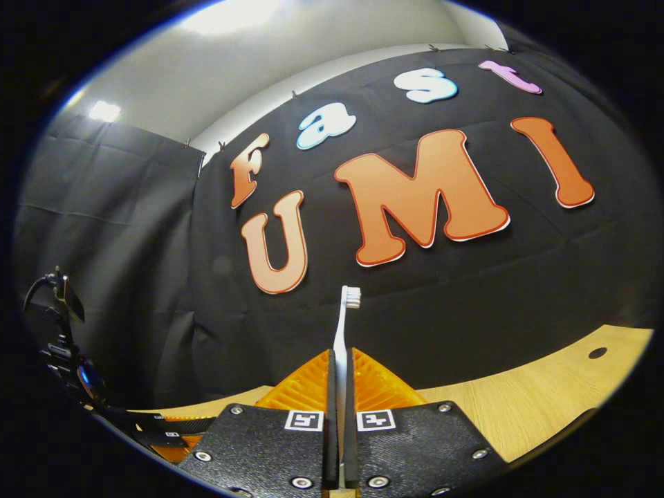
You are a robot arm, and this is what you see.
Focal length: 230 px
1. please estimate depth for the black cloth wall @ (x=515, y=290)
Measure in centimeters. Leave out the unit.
31.9
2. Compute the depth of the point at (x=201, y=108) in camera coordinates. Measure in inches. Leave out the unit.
48.6
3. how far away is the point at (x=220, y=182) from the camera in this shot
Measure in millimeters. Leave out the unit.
888
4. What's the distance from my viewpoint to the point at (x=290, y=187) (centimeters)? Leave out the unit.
64.8
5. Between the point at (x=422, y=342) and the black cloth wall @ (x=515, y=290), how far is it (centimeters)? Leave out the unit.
23.6
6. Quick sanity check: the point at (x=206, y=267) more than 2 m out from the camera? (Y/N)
N
